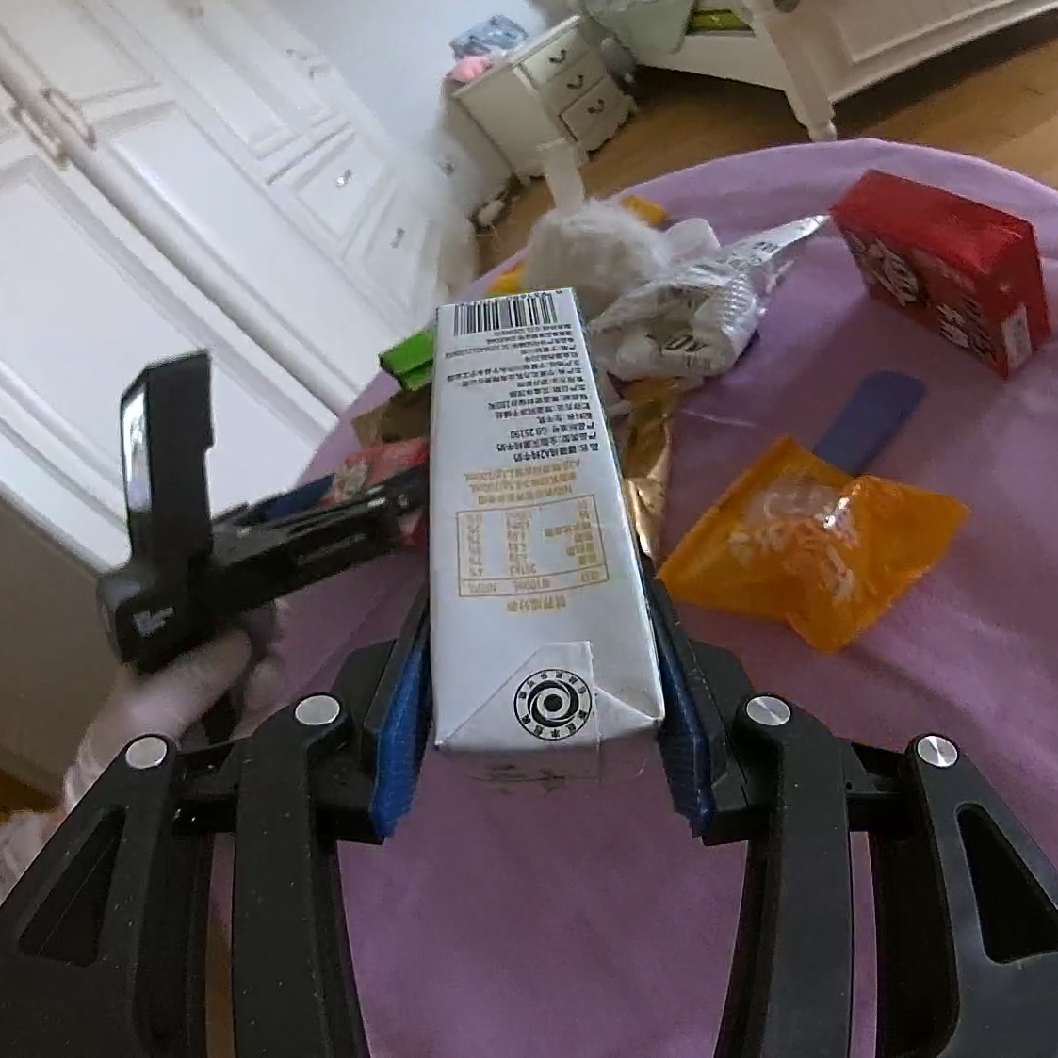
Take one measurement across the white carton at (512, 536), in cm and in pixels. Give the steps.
Physical span: about 3.6 cm
Edges: (430, 541), (629, 531)
Apparent span = sqrt((629 - 430)^2 + (541 - 531)^2) = 199 px
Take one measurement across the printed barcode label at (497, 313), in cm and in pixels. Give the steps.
Physical span: about 2.5 cm
Edges: (453, 319), (556, 306)
Apparent span = sqrt((556 - 453)^2 + (319 - 306)^2) = 104 px
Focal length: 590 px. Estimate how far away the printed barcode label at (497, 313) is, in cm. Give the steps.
Distance = focal length * physical span / apparent span = 590 * 2.5 / 104 = 14.2 cm
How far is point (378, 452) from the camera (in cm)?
33.8
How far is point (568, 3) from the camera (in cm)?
249.4
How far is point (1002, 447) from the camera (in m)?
0.155
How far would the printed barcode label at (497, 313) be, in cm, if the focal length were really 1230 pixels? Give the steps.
Distance = focal length * physical span / apparent span = 1230 * 2.5 / 104 = 29.6 cm
